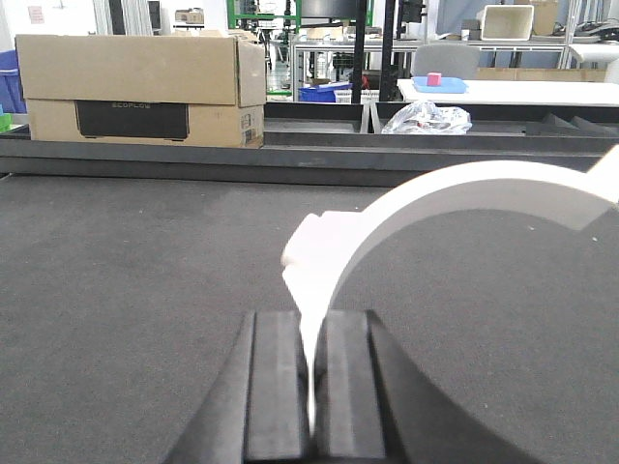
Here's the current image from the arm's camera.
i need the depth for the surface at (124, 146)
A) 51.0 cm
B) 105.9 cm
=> B
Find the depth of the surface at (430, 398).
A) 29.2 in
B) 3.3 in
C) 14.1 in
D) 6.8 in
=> B
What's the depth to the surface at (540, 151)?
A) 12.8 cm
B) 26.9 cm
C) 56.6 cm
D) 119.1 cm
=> D
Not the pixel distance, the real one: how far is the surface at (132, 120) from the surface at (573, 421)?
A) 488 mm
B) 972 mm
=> B
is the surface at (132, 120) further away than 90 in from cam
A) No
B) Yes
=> A
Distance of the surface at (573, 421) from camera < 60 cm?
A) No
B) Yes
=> B
